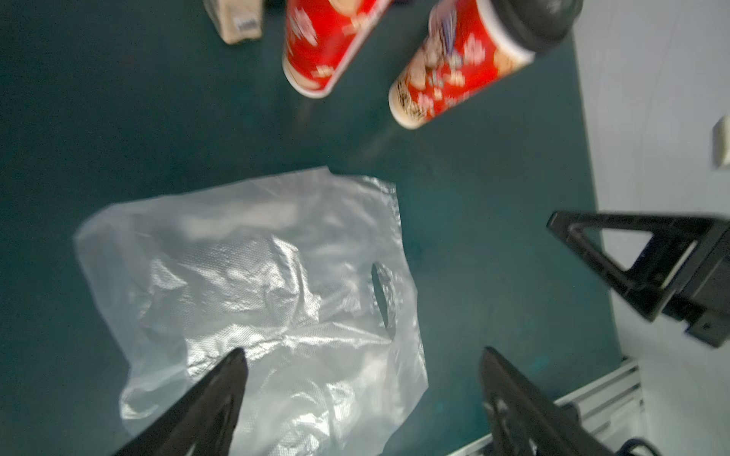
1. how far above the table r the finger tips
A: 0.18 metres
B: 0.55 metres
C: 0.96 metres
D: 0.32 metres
A
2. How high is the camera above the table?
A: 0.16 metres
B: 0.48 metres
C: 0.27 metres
C
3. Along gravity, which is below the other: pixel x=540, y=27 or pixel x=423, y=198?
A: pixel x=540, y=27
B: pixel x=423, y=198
B
